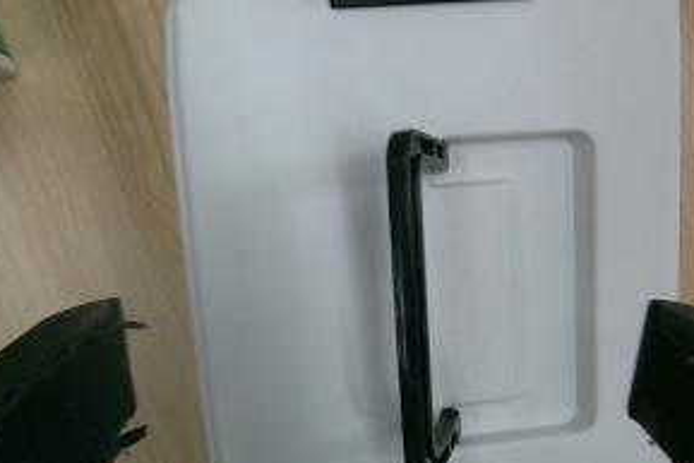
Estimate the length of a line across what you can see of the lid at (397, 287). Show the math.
Physical size ≈ 17.3 cm
Opposite edges: (190, 287), (678, 287)
Size in the image = 678 − 190 = 488 px
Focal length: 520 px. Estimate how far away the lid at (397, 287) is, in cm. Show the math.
Distance from the camera = focal length × physical size ÷ size in the image = 520 × 17.3 ÷ 488 = 18.4 cm
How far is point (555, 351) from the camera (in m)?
0.19
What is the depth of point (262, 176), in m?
0.17
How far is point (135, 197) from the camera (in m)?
0.20
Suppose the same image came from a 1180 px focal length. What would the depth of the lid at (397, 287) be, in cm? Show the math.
Distance from the camera = focal length × physical size ÷ size in the image = 1180 × 17.3 ÷ 488 = 41.8 cm
